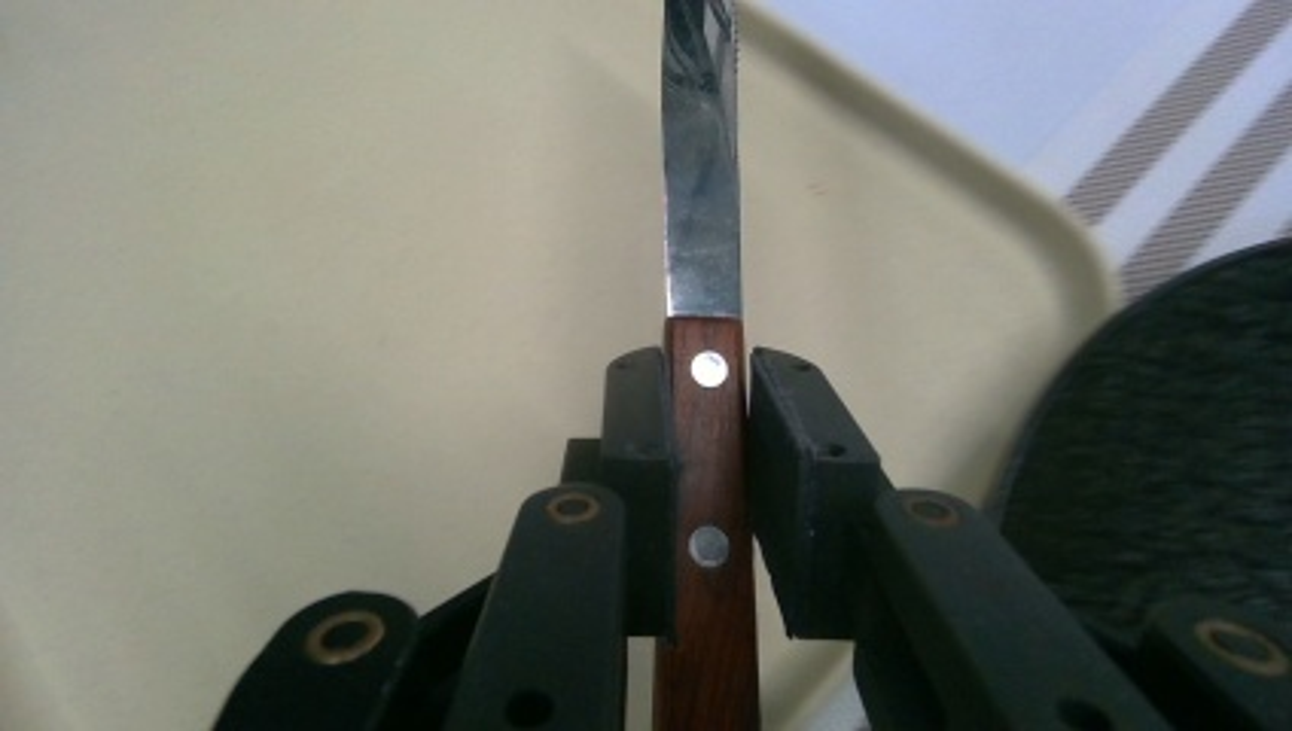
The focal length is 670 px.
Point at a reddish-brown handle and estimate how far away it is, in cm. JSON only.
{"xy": [705, 662], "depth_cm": 8.4}
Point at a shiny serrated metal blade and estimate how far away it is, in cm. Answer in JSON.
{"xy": [702, 172], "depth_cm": 11.0}
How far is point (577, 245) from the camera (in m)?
0.188
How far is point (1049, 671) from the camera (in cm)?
4.8
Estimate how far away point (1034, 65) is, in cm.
19.6
